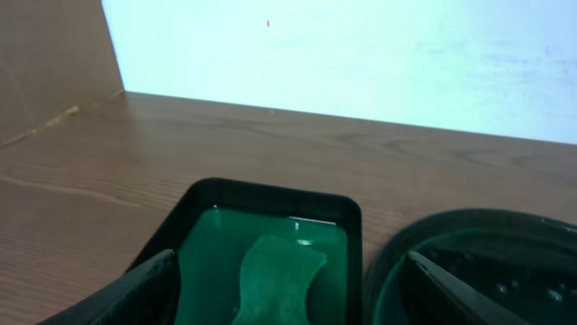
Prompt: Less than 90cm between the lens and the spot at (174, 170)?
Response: Yes

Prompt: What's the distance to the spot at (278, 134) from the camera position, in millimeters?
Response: I'd estimate 532mm.

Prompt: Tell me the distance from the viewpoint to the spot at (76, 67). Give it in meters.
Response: The depth is 0.551m.

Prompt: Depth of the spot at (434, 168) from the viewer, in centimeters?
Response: About 45.7cm.

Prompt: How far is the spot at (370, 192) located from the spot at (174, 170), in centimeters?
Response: Approximately 28.1cm.

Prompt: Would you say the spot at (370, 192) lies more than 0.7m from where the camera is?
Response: No

